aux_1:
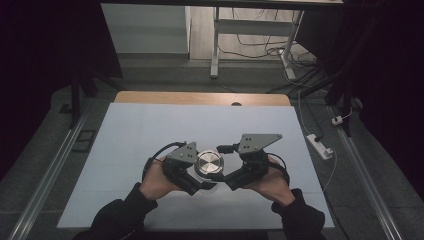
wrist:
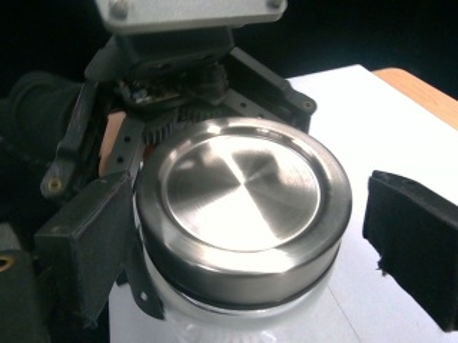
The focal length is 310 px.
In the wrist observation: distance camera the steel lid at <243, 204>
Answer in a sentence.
The camera is separated from the steel lid at <243, 204> by 11.0 cm.
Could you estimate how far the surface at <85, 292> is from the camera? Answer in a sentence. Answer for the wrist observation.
The photo places the surface at <85, 292> at a depth of 6.5 cm.
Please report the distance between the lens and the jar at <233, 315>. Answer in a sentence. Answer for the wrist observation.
The jar at <233, 315> appears at a camera distance of 10.3 cm.
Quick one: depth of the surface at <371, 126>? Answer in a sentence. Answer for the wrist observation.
The distance between the camera and the surface at <371, 126> comes out to 47.3 cm.
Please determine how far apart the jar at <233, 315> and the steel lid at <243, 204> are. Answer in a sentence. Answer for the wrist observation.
The actual distance between the jar at <233, 315> and the steel lid at <243, 204> is close to 3.7 cm.
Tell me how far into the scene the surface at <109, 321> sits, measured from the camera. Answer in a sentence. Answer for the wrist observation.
The camera is separated from the surface at <109, 321> by 27.6 cm.
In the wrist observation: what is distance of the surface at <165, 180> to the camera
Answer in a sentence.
The estimated depth of the surface at <165, 180> from the camera is 11.4 cm.
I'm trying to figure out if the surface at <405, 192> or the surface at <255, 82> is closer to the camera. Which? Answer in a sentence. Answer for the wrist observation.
The nearer to the camera, of the surface at <405, 192> and the surface at <255, 82>, is the surface at <405, 192>.
